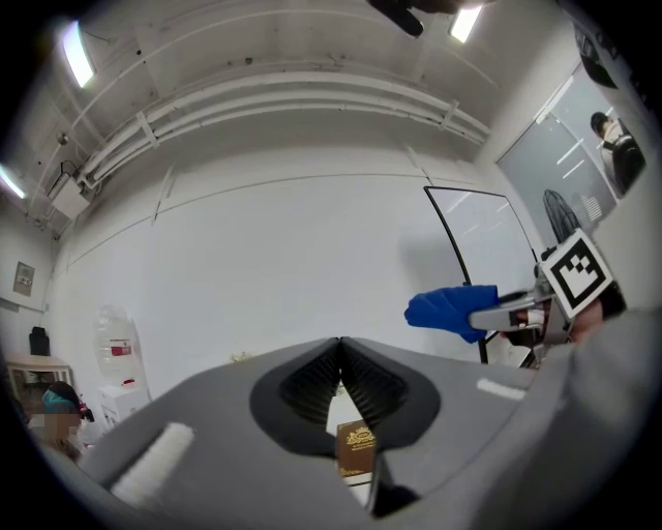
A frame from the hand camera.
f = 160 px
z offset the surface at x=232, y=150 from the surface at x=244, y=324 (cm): 41
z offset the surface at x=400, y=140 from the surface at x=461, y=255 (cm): 84
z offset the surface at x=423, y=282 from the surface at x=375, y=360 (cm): 83
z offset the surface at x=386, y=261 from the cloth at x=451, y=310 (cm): 72
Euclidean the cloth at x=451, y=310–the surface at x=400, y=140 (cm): 211
